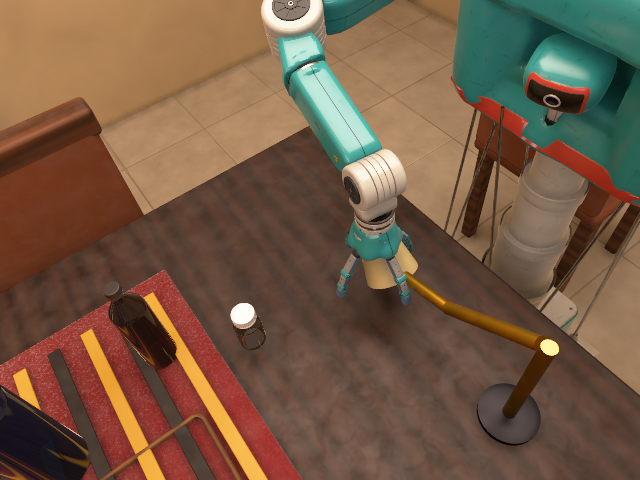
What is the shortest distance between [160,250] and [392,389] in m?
0.530

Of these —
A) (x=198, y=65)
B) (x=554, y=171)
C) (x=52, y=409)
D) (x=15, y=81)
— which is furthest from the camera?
(x=198, y=65)

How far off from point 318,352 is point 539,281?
595 mm

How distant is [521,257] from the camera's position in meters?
1.082

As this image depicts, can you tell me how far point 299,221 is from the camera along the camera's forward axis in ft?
3.367

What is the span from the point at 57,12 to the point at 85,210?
1496 millimetres

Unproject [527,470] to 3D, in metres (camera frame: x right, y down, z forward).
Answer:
(0.293, 0.325, 0.712)

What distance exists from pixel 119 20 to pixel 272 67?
799 millimetres

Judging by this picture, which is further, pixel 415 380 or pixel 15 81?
pixel 15 81

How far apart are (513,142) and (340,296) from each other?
85.4 cm

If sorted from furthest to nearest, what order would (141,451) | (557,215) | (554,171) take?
(557,215) > (554,171) > (141,451)

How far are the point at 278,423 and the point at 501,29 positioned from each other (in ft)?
2.274

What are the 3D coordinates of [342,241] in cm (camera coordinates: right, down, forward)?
(4.4, 0.3, 98.6)

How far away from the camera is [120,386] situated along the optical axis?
0.831 metres

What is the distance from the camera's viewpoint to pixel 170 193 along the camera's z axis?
7.281ft

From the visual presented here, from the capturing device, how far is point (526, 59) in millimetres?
799

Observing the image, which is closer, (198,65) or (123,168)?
(123,168)

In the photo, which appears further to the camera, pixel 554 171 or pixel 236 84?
pixel 236 84

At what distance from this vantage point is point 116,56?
2351 mm

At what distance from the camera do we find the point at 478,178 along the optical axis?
5.540ft

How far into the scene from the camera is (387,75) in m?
2.602

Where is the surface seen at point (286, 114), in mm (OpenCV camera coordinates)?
(-165, -617, 2481)

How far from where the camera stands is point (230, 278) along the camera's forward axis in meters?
0.956
